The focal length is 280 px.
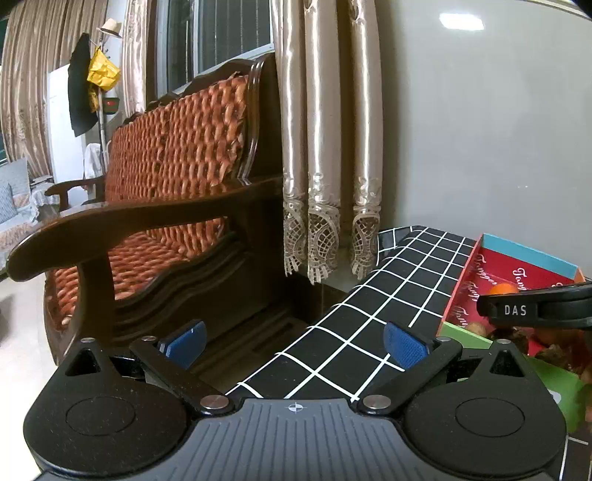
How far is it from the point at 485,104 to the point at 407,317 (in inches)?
17.43

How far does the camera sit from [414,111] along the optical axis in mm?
484

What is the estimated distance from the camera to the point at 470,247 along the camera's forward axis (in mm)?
417

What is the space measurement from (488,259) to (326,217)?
0.31 meters

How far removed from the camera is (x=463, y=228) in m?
0.50

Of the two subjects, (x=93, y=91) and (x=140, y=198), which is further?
(x=93, y=91)

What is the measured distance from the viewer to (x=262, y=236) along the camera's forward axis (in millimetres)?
653

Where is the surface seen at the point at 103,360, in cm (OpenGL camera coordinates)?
(-6.1, -3.4, -6.8)

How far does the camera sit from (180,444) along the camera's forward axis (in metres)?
0.04

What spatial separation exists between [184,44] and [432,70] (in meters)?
1.51

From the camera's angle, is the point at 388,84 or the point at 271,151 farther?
the point at 271,151

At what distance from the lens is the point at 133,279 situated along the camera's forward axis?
0.60m

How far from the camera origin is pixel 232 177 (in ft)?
2.06

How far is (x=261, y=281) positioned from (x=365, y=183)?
13.57 inches

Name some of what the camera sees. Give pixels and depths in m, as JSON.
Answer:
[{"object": "box", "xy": [525, 255], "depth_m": 0.282}, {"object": "orange", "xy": [505, 288], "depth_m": 0.255}]

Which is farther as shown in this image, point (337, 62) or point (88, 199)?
point (88, 199)

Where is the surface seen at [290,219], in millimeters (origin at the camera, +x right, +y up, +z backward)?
(-11, 73, -562)

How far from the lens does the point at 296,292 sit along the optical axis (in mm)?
733
